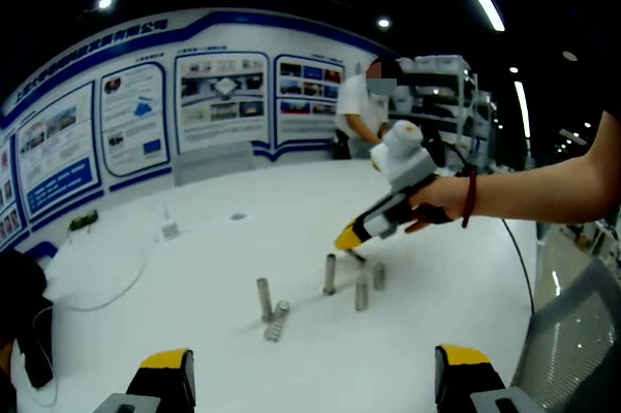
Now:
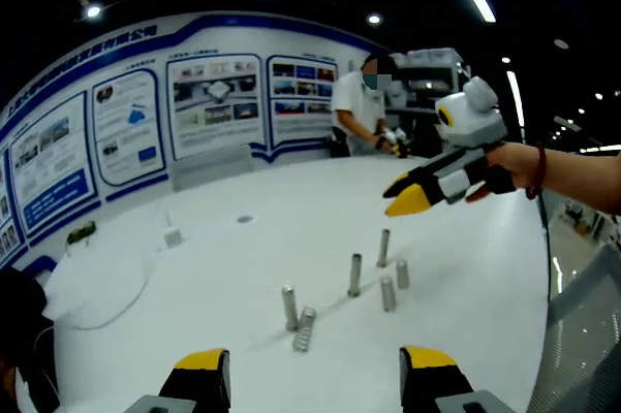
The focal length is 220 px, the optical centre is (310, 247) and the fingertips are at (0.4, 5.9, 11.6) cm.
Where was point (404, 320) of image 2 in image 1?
[377, 319]
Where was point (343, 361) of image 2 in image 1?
[311, 353]
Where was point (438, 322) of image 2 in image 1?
[409, 324]
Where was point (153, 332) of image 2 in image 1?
[143, 318]
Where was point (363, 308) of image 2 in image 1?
[336, 305]
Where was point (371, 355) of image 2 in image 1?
[338, 349]
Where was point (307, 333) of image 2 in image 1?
[280, 325]
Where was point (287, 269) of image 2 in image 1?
[270, 265]
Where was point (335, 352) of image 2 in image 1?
[307, 344]
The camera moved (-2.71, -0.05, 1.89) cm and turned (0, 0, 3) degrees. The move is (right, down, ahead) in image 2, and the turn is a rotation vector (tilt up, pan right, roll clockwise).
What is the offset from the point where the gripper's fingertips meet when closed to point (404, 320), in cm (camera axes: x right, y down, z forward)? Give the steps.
Match in image 1: (377, 319)
Lens distortion: too large to triangulate
Depth by eye ≈ 22.6 cm
Right of the camera ≈ 10.8 cm
Down from the camera ≈ 8.3 cm
Offset = (right, down, depth) - fingertips = (10.8, 8.3, 22.6) - (0.4, 5.9, 11.6) = (10.4, 2.4, 11.0) cm
Between the fingers? no
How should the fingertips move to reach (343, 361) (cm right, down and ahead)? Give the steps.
Match in image 1: (311, 353)
Lens distortion: too large to triangulate
Depth by eye ≈ 18.9 cm
Right of the camera ≈ 3.2 cm
Down from the camera ≈ 10.9 cm
Offset = (right, down, depth) - fingertips = (3.2, 10.9, 18.9) - (0.4, 5.9, 11.6) = (2.8, 5.0, 7.3) cm
Between the fingers? no
